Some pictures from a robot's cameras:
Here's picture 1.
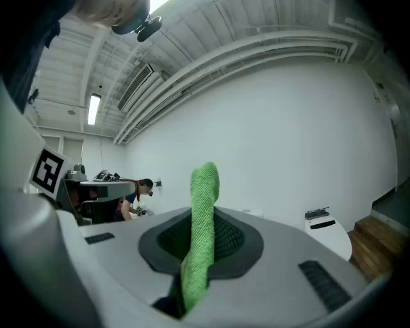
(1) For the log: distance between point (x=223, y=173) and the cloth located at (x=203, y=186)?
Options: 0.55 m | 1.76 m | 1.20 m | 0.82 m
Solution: 1.20 m
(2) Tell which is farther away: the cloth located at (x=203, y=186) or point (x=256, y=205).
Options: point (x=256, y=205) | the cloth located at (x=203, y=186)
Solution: point (x=256, y=205)
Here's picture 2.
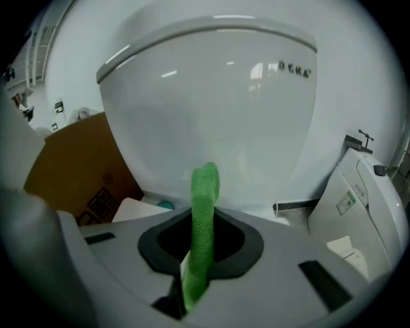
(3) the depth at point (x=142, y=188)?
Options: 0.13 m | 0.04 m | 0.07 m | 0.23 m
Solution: 0.23 m
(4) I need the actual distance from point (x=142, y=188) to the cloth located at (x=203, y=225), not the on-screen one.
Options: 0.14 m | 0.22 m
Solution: 0.22 m
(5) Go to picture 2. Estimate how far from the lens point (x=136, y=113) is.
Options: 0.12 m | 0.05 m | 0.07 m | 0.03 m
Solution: 0.12 m
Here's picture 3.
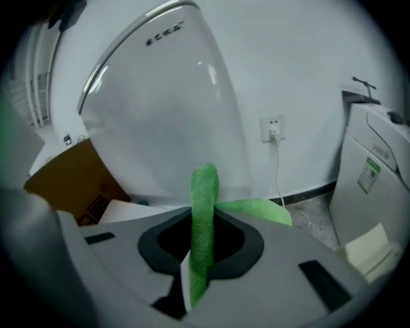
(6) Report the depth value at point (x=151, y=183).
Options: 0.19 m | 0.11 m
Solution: 0.19 m
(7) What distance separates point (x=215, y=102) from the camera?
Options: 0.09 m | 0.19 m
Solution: 0.09 m
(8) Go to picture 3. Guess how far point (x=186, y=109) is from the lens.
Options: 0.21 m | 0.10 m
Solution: 0.10 m
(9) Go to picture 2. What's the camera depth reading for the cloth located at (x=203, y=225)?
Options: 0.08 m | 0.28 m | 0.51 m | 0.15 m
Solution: 0.08 m
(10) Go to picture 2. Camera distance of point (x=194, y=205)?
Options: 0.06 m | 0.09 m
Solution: 0.09 m
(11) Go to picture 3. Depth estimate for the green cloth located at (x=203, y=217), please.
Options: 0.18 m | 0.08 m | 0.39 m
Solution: 0.08 m
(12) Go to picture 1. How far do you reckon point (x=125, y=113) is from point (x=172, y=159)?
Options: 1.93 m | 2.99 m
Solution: 1.93 m
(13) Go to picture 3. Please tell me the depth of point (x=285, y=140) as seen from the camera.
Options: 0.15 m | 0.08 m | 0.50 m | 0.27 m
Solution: 0.27 m
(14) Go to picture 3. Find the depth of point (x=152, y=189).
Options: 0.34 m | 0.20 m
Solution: 0.20 m
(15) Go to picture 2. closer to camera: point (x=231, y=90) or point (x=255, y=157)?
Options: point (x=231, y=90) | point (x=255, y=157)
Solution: point (x=231, y=90)
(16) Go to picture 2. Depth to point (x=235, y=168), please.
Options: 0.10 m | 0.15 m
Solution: 0.15 m
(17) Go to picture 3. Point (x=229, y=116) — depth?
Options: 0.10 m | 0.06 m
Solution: 0.10 m
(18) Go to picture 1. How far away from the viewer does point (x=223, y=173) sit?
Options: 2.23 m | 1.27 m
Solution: 1.27 m
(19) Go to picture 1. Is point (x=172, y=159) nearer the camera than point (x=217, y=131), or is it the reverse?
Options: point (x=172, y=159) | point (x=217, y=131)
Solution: point (x=217, y=131)
